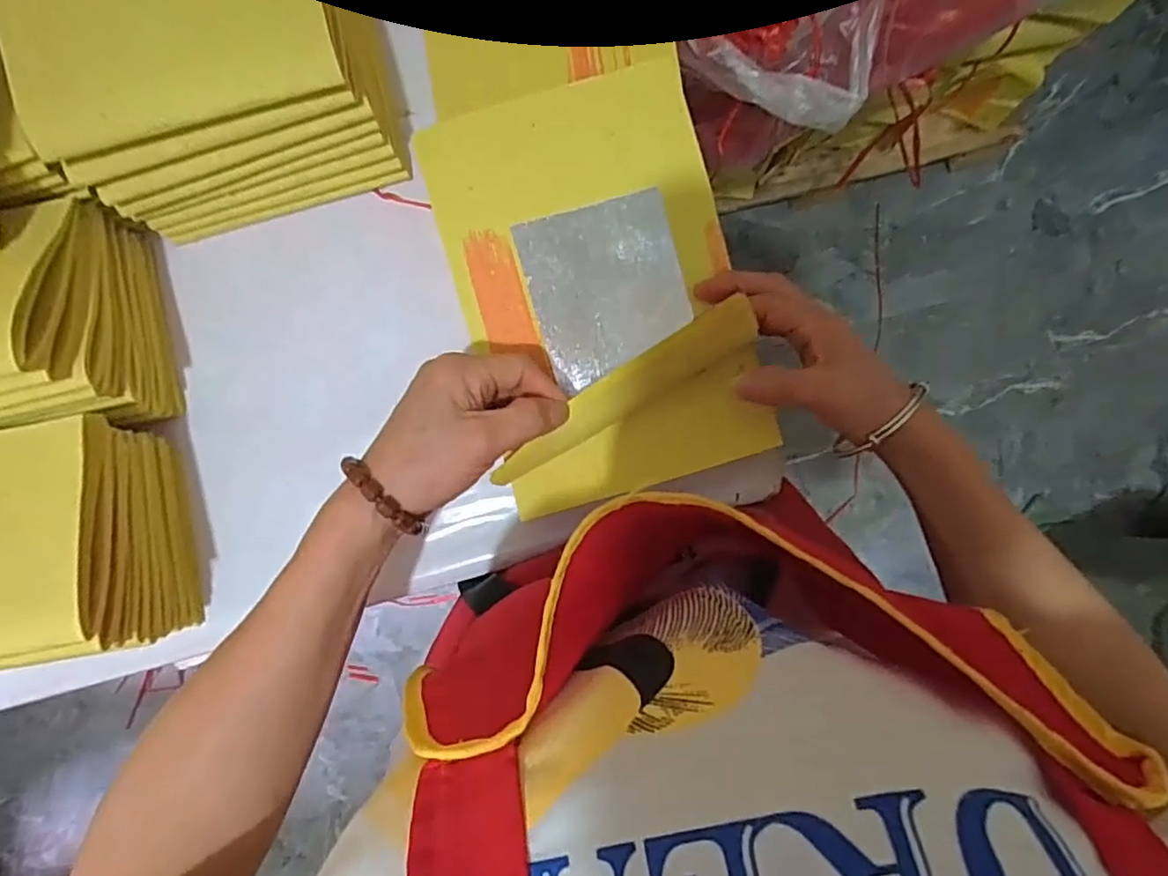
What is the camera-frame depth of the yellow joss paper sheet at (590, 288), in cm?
35.3
